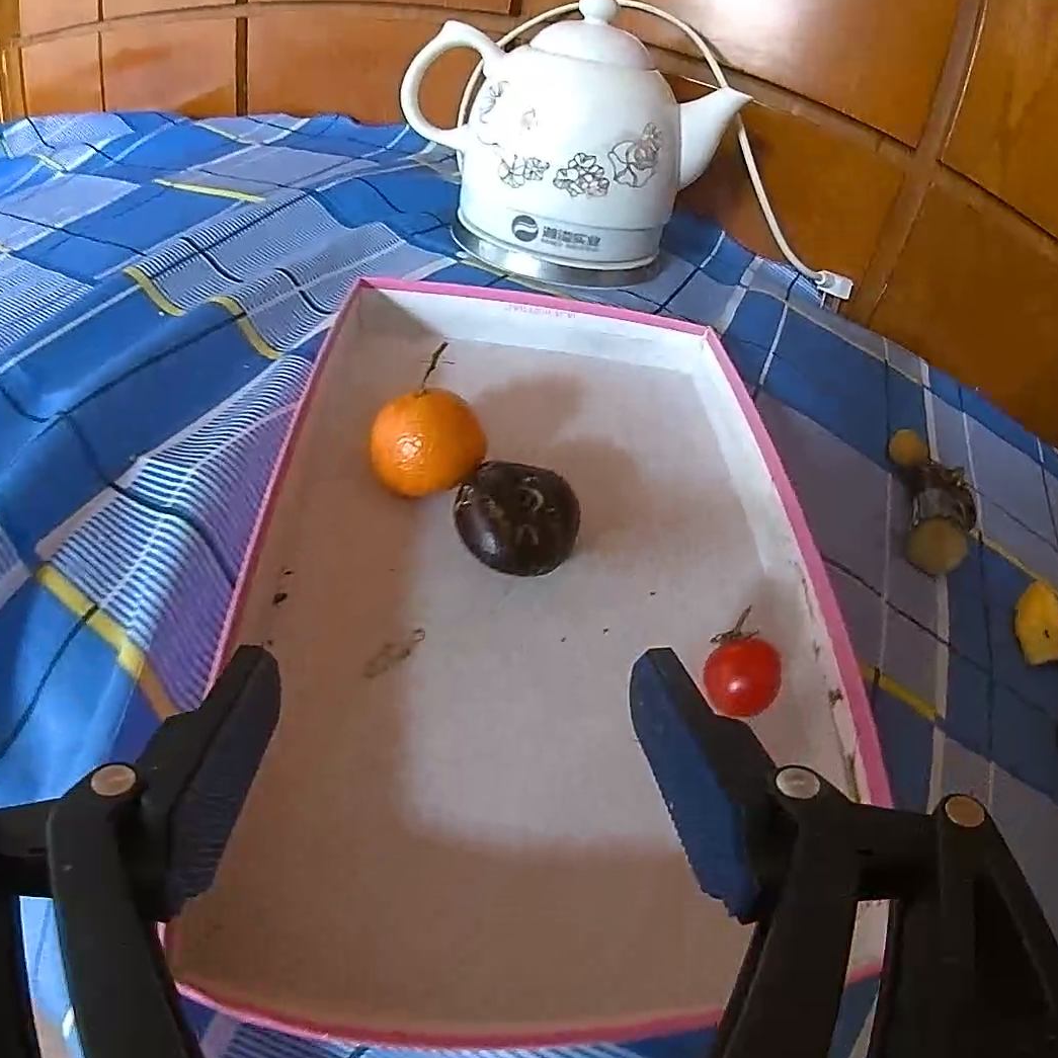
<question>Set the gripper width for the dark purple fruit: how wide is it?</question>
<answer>Around 0.042 m</answer>
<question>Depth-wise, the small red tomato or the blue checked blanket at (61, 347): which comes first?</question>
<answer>The small red tomato</answer>
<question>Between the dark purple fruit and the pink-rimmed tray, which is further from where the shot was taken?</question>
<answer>The dark purple fruit</answer>
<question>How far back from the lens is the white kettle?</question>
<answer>Around 0.322 m</answer>
